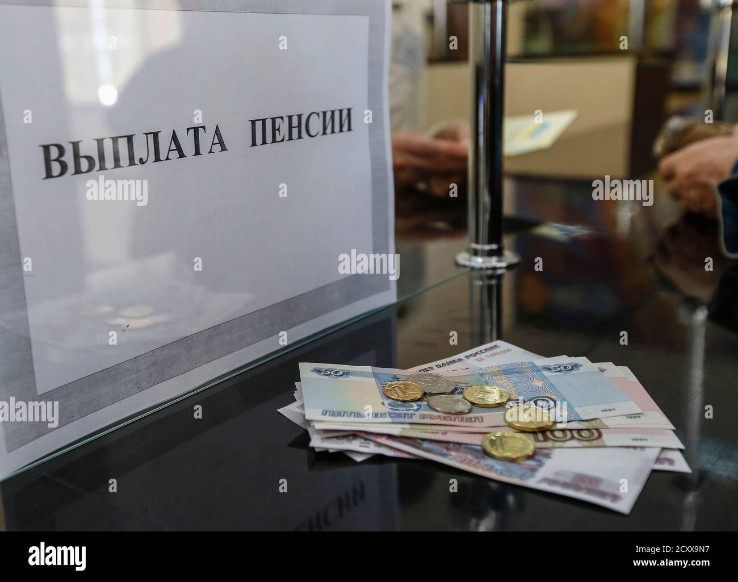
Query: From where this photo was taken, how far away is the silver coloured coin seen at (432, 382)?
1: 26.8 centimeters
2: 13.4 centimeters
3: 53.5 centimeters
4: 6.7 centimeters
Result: 3
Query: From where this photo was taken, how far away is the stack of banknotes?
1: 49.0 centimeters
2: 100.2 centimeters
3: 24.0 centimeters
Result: 1
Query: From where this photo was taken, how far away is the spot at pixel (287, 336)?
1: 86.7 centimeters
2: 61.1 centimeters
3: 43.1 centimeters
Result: 2
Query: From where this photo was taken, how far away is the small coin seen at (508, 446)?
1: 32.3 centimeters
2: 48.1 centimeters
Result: 2
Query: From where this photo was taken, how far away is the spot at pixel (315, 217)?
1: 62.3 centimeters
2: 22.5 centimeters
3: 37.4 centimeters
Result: 1
